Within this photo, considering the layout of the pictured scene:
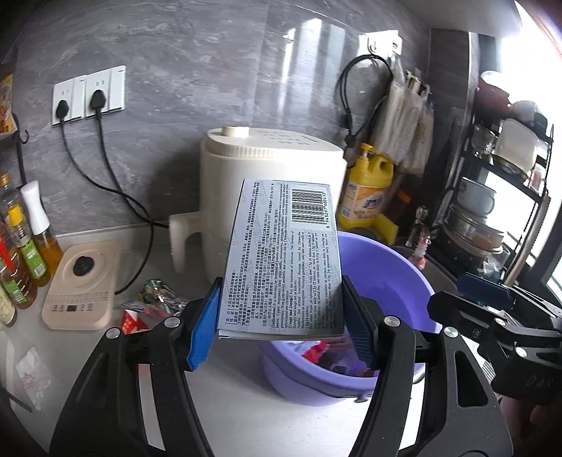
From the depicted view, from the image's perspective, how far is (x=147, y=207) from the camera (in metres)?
0.401

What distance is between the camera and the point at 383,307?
250mm

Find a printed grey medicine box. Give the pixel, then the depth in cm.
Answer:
(285,260), 11.3 cm

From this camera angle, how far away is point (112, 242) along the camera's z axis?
0.372m

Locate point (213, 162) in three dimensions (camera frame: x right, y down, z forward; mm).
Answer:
(-78, -73, 233)

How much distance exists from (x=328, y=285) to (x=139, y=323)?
0.319 meters

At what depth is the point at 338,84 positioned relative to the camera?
1.396 feet

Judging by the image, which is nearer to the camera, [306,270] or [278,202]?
[306,270]

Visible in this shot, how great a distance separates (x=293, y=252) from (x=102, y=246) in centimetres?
46.2

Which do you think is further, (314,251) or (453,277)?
(453,277)

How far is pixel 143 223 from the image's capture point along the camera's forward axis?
0.410m

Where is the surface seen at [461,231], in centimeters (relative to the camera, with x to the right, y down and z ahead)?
(50.1, 1.7, 44.4)

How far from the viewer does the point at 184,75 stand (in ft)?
0.976

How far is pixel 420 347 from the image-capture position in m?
0.061

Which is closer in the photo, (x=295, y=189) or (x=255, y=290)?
(x=255, y=290)

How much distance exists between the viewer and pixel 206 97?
341 mm

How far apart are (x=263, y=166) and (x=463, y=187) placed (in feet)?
2.082

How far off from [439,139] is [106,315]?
0.929 meters
